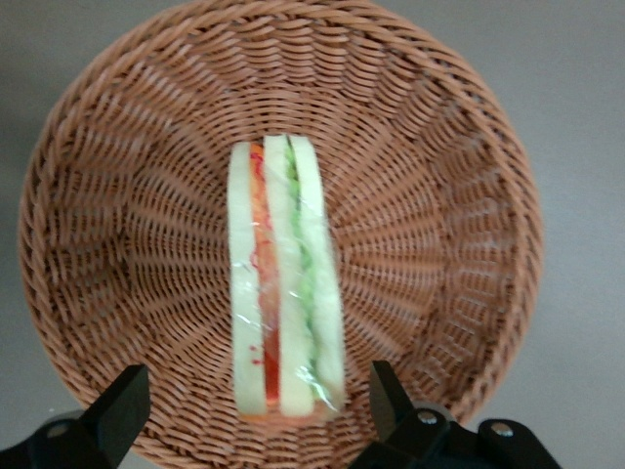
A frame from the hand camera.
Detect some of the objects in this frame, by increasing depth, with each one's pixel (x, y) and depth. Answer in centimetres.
- wrapped sandwich: [288, 339], 15.8 cm
- brown wicker basket: [432, 195], 24.6 cm

